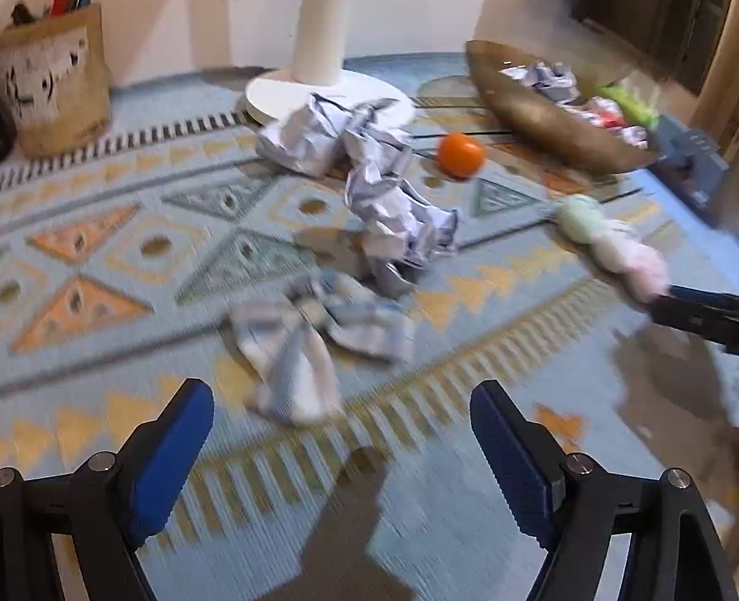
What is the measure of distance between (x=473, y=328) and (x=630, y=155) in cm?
27.9

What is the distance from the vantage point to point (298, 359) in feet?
0.552

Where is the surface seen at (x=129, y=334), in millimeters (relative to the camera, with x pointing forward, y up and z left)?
(155, -18, 112)

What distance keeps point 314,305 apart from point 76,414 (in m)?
0.126

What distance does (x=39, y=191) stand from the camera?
0.196 metres

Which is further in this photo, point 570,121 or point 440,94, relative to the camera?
point 440,94

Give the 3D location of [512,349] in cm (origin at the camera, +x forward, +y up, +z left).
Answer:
(19.5, -2.7, -7.7)

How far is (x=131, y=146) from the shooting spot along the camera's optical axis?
0.244m

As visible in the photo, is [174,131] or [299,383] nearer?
[299,383]

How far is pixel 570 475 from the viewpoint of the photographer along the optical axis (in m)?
0.070

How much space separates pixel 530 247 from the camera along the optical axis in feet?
0.832

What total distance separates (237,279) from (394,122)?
7.87 inches

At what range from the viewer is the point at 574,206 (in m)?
0.271

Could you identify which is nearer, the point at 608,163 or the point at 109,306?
the point at 109,306

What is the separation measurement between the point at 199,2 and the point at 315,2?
119 mm

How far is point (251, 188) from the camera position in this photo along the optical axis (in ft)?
0.769

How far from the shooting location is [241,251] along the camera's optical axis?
20.0cm

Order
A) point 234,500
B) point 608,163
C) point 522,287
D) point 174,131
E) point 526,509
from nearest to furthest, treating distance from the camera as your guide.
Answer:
1. point 526,509
2. point 234,500
3. point 522,287
4. point 174,131
5. point 608,163

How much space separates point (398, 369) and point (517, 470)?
0.098 metres

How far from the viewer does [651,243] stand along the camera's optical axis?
31.3cm

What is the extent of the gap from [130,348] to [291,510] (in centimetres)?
10.2

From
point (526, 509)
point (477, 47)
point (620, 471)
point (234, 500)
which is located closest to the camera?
point (526, 509)

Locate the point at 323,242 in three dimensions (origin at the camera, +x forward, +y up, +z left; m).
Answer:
(0.216, 0.033, 0.026)
